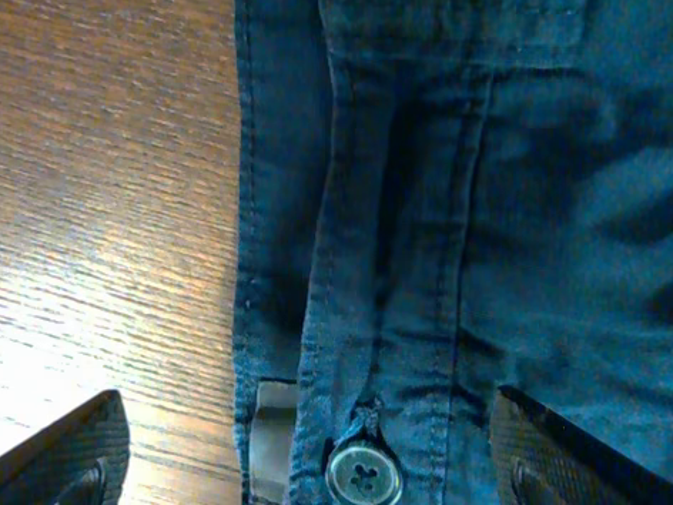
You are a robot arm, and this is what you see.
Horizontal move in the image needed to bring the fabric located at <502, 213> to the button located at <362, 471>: left.
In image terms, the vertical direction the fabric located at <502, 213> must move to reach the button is down.
